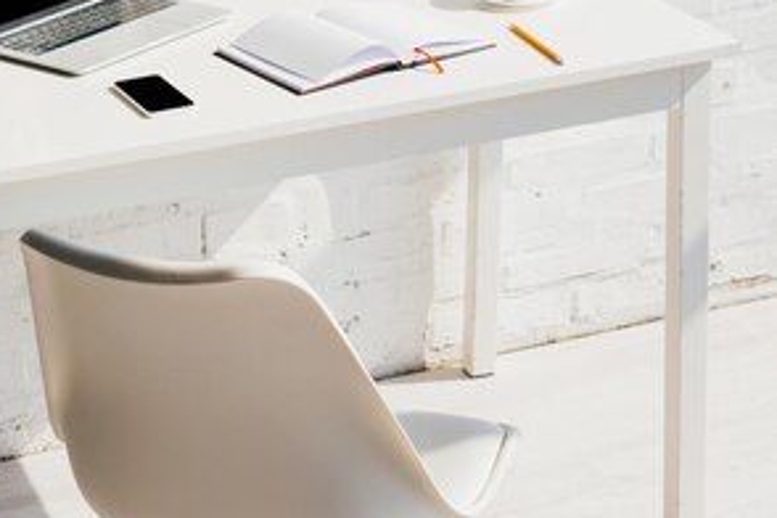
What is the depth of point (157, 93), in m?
2.523
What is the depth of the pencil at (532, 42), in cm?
263.9
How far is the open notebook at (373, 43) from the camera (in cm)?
263.1
